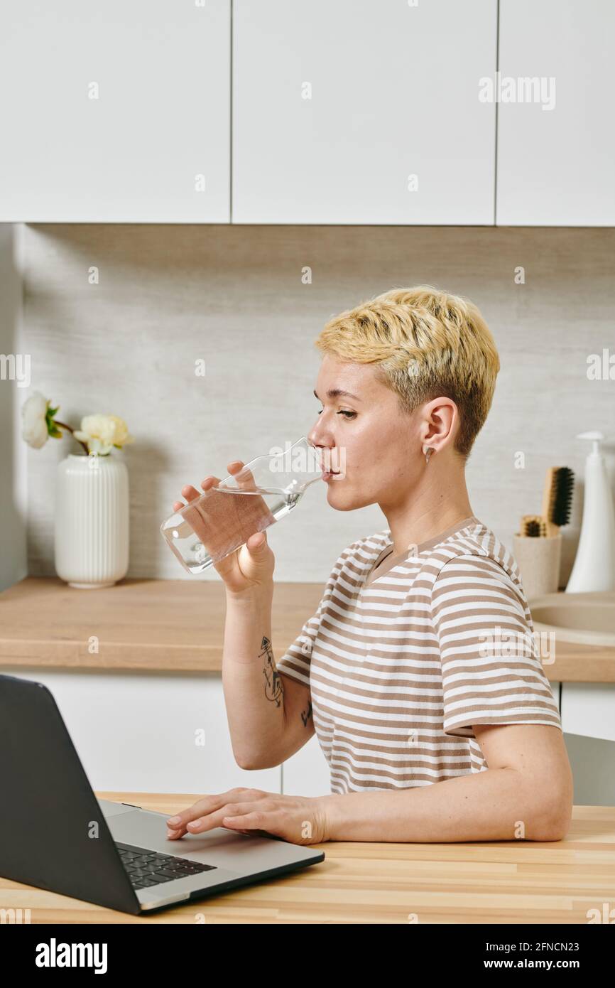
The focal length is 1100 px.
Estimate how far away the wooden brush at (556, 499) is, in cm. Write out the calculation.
Edges: (562, 466), (554, 532)
Actual size across the line of sight ~ 14.4 cm
Size in the image = sqrt((562 - 554)**2 + (532 - 466)**2) = 66 px
Depth = focal length * actual size / size in the image = 1100 * 14.4 / 66 = 240.0 cm
